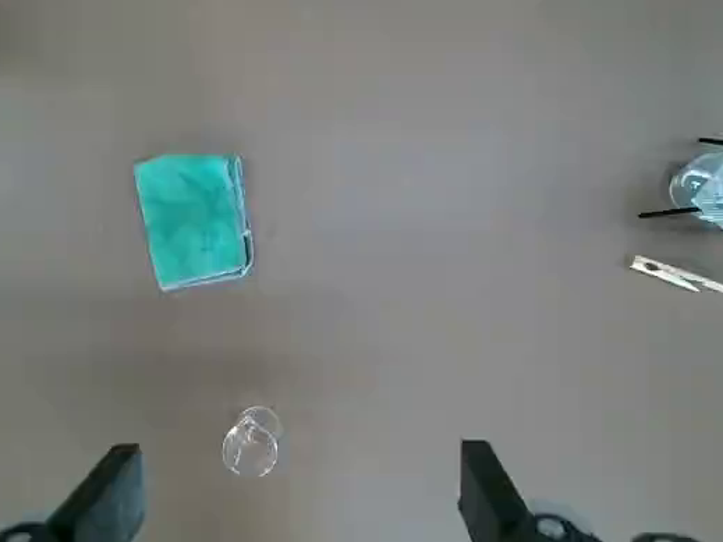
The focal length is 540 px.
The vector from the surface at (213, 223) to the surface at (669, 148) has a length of 54.9 centimetres.
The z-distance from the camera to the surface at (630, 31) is 64.3 centimetres.
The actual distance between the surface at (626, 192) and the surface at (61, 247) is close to 67.4 centimetres.
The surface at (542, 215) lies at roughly 65.4 centimetres from the camera.
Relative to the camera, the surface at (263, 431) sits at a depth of 64.9 centimetres.
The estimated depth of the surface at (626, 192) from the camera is 65.9 centimetres.
